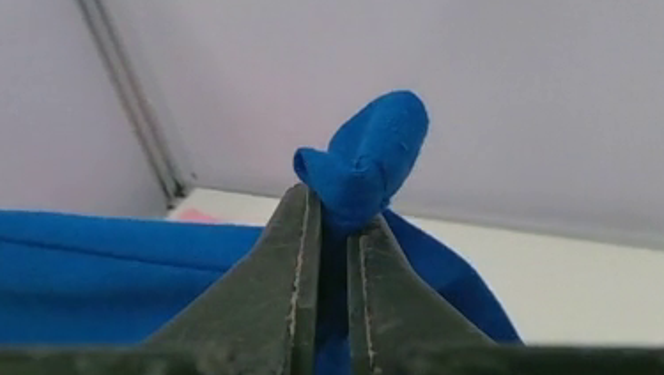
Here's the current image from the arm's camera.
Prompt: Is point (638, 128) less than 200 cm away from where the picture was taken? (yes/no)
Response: yes

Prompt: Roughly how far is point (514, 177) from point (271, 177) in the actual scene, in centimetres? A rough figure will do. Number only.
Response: 38

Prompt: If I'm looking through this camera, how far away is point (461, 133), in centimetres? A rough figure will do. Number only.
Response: 90

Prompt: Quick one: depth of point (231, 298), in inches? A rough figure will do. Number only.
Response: 4

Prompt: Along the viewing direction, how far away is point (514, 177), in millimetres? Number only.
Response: 897

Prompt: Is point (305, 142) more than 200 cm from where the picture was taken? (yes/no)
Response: no

